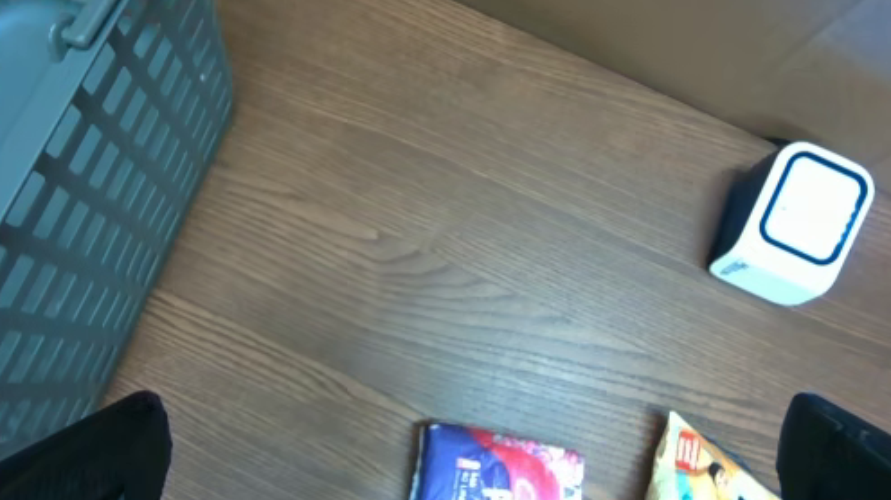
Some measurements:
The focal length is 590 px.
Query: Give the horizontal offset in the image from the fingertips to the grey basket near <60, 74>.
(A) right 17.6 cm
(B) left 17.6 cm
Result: B
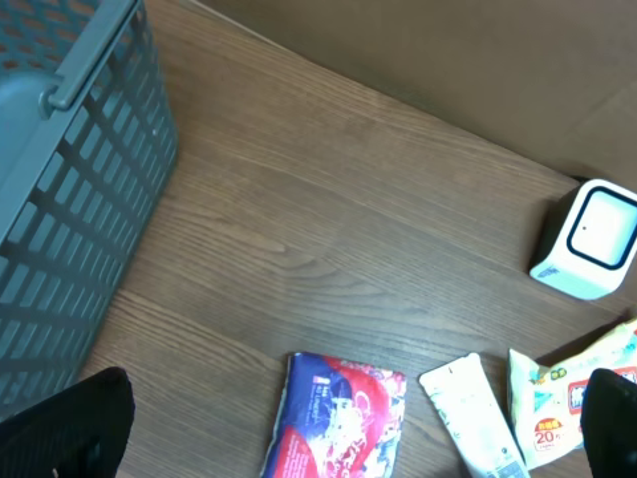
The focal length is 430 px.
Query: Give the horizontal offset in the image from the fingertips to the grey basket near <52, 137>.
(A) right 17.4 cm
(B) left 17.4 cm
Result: B
